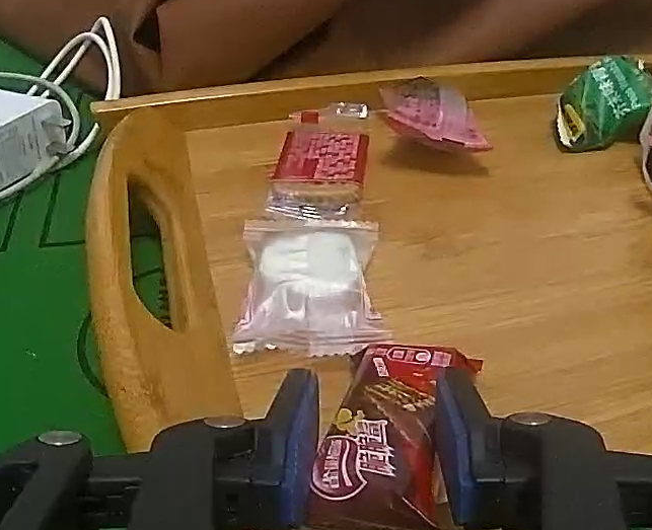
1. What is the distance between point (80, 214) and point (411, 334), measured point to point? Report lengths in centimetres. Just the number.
15.9
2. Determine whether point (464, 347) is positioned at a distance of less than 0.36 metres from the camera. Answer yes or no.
yes
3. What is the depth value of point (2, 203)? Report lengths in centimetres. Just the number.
32.1
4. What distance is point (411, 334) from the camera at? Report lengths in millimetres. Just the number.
234
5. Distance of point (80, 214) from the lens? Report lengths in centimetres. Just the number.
31.2
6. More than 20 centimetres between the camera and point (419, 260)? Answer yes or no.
yes
